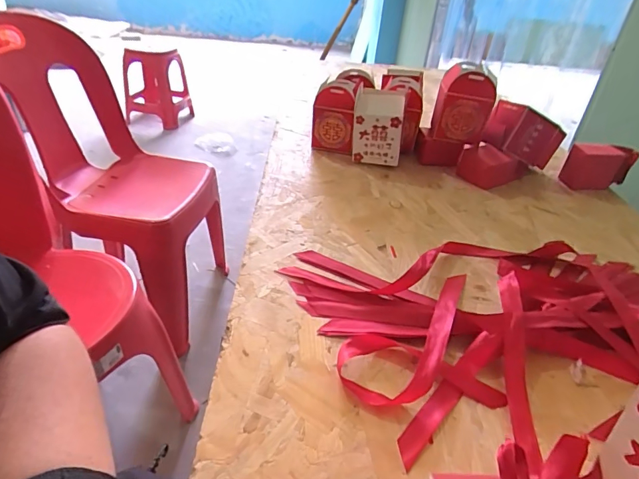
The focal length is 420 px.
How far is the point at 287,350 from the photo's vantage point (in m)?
0.39

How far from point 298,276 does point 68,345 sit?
243 mm

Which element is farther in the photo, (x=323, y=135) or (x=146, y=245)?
(x=146, y=245)

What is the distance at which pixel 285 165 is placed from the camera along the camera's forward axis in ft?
2.31

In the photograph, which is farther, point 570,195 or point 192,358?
point 192,358

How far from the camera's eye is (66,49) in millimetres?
1085

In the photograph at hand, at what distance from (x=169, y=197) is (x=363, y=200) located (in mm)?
677

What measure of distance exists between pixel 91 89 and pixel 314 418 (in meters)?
1.22

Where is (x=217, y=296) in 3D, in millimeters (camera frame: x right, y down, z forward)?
(-350, 197, 1425)

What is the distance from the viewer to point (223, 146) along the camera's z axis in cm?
236.5

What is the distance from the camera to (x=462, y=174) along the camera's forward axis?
0.69 m

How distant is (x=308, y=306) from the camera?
0.43 meters

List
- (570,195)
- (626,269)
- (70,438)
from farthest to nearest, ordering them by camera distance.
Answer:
(570,195) → (626,269) → (70,438)

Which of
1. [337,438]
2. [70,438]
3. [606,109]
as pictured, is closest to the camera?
[70,438]

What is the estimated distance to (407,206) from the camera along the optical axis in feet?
2.03

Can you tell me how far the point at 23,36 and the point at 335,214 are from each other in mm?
991

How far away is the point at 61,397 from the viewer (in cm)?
24.2

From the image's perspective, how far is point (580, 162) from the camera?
0.69 m

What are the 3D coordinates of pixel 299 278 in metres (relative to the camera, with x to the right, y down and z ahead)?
(-0.023, 0.044, 0.469)

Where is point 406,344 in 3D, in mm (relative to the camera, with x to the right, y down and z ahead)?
(83, 100, 396)

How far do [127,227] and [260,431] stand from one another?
0.82 meters

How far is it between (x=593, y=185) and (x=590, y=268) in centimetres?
25.2
